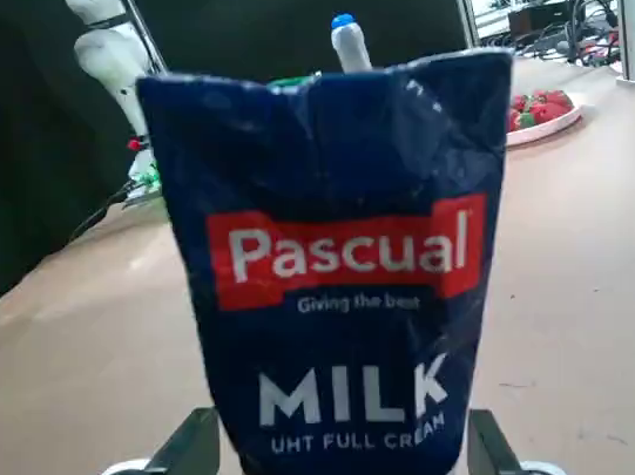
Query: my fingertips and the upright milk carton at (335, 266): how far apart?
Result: 0.083 m
